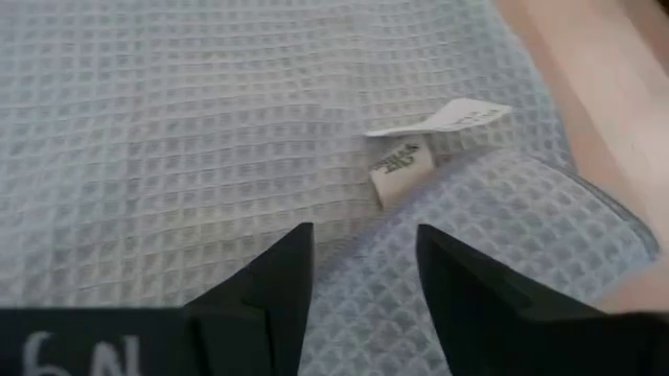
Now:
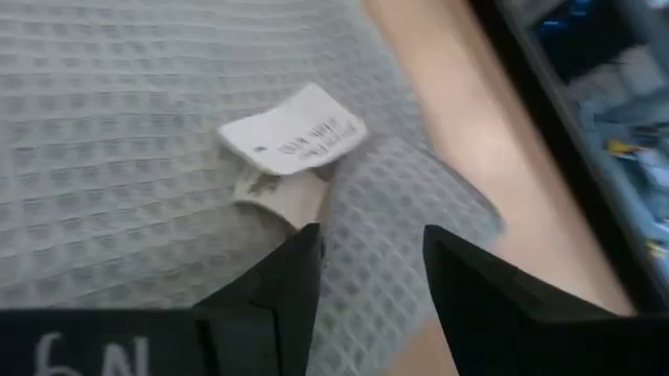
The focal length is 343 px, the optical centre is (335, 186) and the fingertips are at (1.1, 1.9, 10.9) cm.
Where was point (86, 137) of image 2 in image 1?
[262, 140]
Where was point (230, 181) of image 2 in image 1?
[362, 178]
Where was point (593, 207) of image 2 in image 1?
out of view
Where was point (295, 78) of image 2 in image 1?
[428, 90]
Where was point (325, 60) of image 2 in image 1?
[459, 72]
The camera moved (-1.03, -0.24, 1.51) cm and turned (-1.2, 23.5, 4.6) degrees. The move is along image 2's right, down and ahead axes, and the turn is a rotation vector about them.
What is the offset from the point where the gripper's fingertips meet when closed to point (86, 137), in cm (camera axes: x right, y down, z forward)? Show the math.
In image 1: (262, 140)
Lens distortion: small
Without the rotation = (262, 140) rotated by (1.2, -23.5, -4.6) degrees = (85, 136)
Disparity in x = 85 - 86 = -1 px, too small to triangulate
Depth by eye ≈ 10.3 cm
Right of the camera = (x - centre x) × depth / focal length = (86 - 335) × 10.3 / 343 = -7.5 cm
Down from the camera = (y - centre y) × depth / focal length = (137 - 186) × 10.3 / 343 = -1.5 cm
From the fingertips = (right, down, depth) - fingertips = (-7.5, -1.5, 10.3) - (1.1, 1.9, 10.9) = (-8.6, -3.4, -0.6) cm
Would the fingertips close on that exact spot? no
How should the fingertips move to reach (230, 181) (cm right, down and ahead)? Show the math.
In image 1: (362, 178)
Lens distortion: small
Without the rotation = (362, 178) rotated by (1.2, -23.5, -4.6) degrees = (216, 174)
Disparity in x = 216 - 230 = -14 px
Pixels from centre = 216 - 335 = -119 px
Depth = (focal length × move right - pixels from centre × move ahead) / disparity = (343 × (-1.03) - (-119) × 1.51) / (-14) = (-353.29 - (-179.69)) / (-14) = -173.6 / (-14) = 12.4 cm
Right of the camera = (x - centre x) × depth / focal length = (230 - 335) × 12.4 / 343 = -3.8 cm
Down from the camera = (y - centre y) × depth / focal length = (181 - 186) × 12.4 / 343 = -0.2 cm
From the fingertips = (right, down, depth) - fingertips = (-3.8, -0.2, 12.4) - (1.1, 1.9, 10.9) = (-4.9, -2.1, 1.5) cm
Would the fingertips close on that exact spot? no
